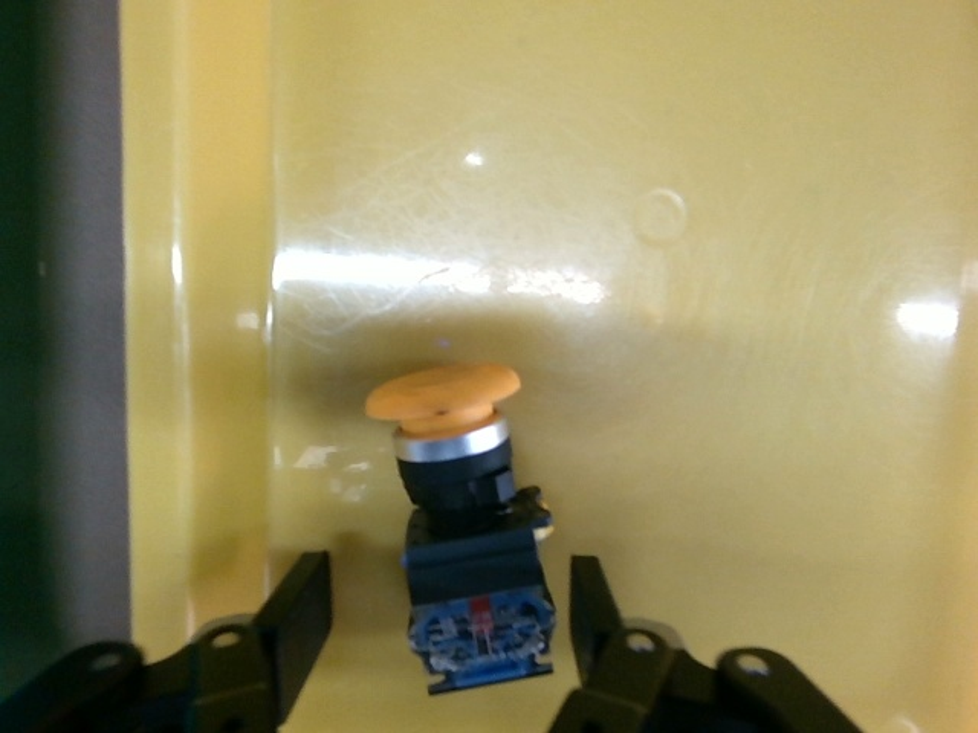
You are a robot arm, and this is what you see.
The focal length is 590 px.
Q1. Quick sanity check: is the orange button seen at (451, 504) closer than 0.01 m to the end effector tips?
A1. No.

